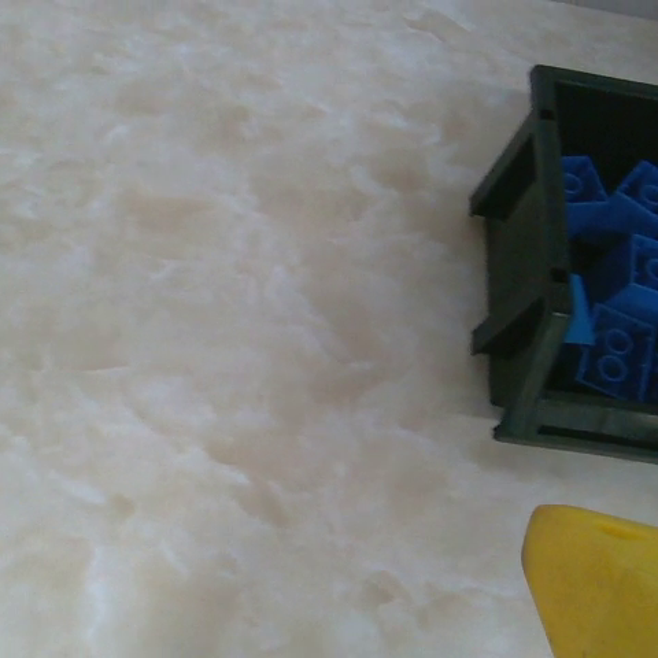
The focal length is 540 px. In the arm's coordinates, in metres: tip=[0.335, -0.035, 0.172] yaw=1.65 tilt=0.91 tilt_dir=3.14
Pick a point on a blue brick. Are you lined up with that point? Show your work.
Blue brick: pixel (646, 280)
Where the gripper would land, going straight down: (217, 567)
Offset right in the picture ~ 0.206 m
Offset up in the picture ~ 0.129 m
Picture right, in the arm's axes = (cos(yaw), sin(yaw)) = (cos(1.65), sin(1.65)) = (-0.079, 0.997)
Picture up, in the arm's axes = (-sin(yaw), cos(yaw)) = (-0.997, -0.079)
Move = offset right * picture right + offset up * picture up = 0.206 * (-0.079, 0.997) + 0.129 * (-0.997, -0.079) = (-0.145, 0.195) m
Goal = tip + move = (0.335, -0.035) + (-0.145, 0.195) = (0.190, 0.160) m
Length of the move = sqrt((-0.145)**2 + 0.195**2) = 0.243 m
Lined up (within 0.02 m)? 0.243 >= 0.02, so no
